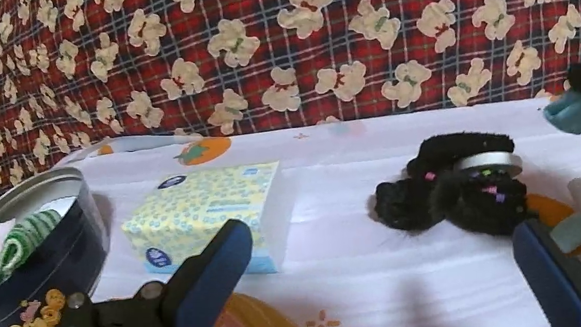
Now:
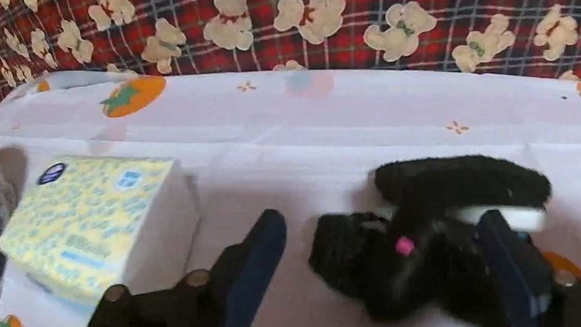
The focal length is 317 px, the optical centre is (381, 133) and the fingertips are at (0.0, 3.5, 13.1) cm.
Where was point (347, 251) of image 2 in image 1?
[397, 198]
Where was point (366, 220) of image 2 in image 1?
[409, 181]
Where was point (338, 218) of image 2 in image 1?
[388, 185]
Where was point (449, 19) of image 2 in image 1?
[440, 69]
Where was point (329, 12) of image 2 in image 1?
[354, 76]
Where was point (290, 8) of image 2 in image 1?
[326, 75]
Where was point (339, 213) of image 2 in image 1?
[388, 182]
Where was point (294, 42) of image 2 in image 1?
[331, 101]
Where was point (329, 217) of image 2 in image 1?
[382, 185]
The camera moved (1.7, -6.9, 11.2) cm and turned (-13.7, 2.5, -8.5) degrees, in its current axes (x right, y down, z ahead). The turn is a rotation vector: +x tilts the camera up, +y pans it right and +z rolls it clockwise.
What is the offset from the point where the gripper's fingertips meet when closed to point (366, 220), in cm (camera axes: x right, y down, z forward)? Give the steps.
Same point in image 1: (409, 181)
Lens distortion: small
Corrected for the turn = (409, 181) rotated by (13.7, -2.5, 8.5) degrees = (393, 108)
Shift in y = 108 - 220 = -112 px
Pixels from centre = 108 - 133 = -25 px
Depth = (focal length × move down - pixels from centre × move ahead) / shift = (317 × (-6.9) - (-25) × 11.2) / (-112) = (-2187.3 - (-280)) / (-112) = -1907.3 / (-112) = 17.0 cm
Right of the camera = (x - centre x) × depth / focal length = (366 - 381) × 17.0 / 317 = -0.8 cm
Down from the camera = (y - centre y) × depth / focal length = (220 - 133) × 17.0 / 317 = 4.7 cm
Offset = (right, down, depth) - fingertips = (-0.8, 4.7, 17.0) - (0.0, 3.5, 13.1) = (-0.8, 1.2, 3.9) cm
Between the fingers? no
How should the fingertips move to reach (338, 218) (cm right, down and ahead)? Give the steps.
Same point in image 1: (388, 185)
Lens distortion: small
Corrected for the turn = (388, 185) rotated by (13.7, -2.5, 8.5) degrees = (372, 108)
Shift in y = 108 - 218 = -110 px
Pixels from centre = 108 - 133 = -25 px
Depth = (focal length × move down - pixels from centre × move ahead) / shift = (317 × (-6.9) - (-25) × 11.2) / (-110) = (-2187.3 - (-280)) / (-110) = -1907.3 / (-110) = 17.3 cm
Right of the camera ≈ -2.5 cm
Down from the camera ≈ 4.8 cm
Offset = (right, down, depth) - fingertips = (-2.5, 4.8, 17.3) - (0.0, 3.5, 13.1) = (-2.5, 1.3, 4.2) cm
Between the fingers? no
